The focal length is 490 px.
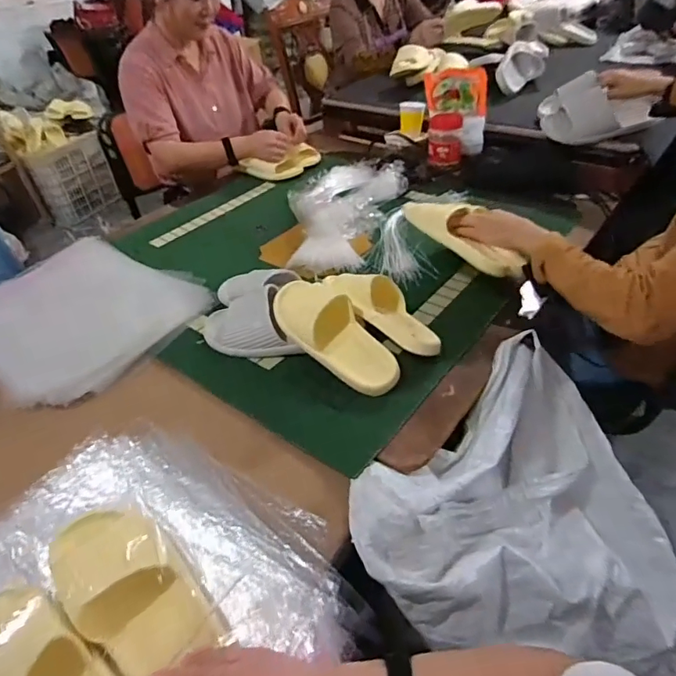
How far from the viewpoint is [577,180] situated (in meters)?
1.256

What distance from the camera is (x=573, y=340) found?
3.384 ft

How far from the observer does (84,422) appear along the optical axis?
76.2cm

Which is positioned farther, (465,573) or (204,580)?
(465,573)

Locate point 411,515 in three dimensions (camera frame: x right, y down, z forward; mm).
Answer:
(88, 211, 582)

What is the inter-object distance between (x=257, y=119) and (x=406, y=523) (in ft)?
5.203

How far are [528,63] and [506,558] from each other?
170.5 cm

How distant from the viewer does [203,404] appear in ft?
2.510

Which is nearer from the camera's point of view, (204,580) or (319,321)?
(204,580)

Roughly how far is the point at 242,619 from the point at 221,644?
2.9 cm

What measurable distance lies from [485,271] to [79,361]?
0.754 m

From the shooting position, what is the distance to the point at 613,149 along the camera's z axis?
1208 mm

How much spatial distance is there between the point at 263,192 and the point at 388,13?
4.489ft

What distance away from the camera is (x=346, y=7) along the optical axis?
2011 mm

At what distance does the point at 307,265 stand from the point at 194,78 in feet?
2.880

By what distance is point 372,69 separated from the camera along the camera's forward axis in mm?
2021

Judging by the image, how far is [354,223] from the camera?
1102 millimetres

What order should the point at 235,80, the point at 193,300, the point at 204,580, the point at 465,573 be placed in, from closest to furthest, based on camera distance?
1. the point at 204,580
2. the point at 465,573
3. the point at 193,300
4. the point at 235,80

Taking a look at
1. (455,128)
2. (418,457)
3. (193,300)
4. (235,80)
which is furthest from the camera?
(235,80)

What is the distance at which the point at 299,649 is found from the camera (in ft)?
1.594

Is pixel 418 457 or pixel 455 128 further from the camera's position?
pixel 455 128

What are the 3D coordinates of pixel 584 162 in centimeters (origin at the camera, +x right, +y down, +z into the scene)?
(62.7, -44.6, 123.9)

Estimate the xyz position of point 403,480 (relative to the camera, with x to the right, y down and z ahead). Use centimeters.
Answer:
(8.6, 18.7, 63.9)
